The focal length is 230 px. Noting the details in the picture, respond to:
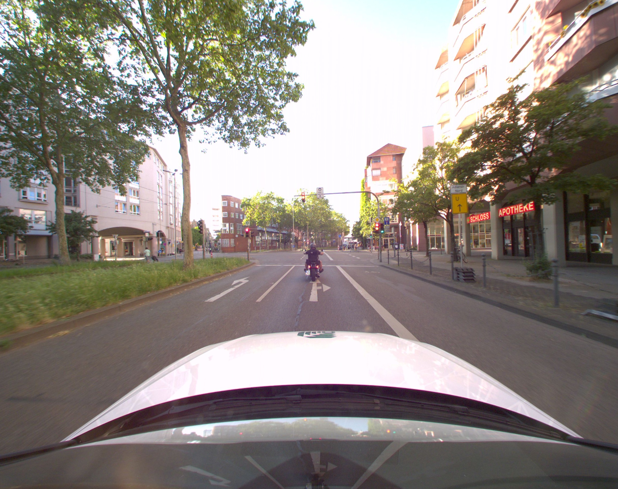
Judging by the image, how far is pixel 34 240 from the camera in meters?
29.3

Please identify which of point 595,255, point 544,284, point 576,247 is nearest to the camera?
point 544,284

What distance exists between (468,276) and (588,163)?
855 cm

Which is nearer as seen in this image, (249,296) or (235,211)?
(249,296)

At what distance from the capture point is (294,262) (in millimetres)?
19818

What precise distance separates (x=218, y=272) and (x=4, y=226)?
83.8 feet

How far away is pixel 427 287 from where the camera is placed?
7.89 m

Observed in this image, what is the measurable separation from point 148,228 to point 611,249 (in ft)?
181

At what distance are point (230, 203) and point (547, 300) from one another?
75.2 m

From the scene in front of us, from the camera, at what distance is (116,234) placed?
4441 cm

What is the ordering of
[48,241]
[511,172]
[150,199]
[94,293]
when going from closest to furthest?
[94,293] < [511,172] < [48,241] < [150,199]

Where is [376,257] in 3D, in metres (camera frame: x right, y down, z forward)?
(6.31, 1.42, 23.06)

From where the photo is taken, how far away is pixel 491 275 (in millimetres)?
8899

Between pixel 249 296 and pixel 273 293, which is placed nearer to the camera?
pixel 249 296

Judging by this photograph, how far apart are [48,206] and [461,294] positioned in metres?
43.8

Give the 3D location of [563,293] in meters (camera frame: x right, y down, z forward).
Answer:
(6.38, 1.26, 5.89)

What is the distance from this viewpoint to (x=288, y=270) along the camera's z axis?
13522 millimetres

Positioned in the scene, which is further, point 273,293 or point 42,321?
point 273,293

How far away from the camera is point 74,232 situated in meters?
27.7

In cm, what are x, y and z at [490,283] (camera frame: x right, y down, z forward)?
(572, 128, 748)

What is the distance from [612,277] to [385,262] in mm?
10696

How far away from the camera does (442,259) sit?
56.7 feet

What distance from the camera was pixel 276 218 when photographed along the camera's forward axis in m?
68.4
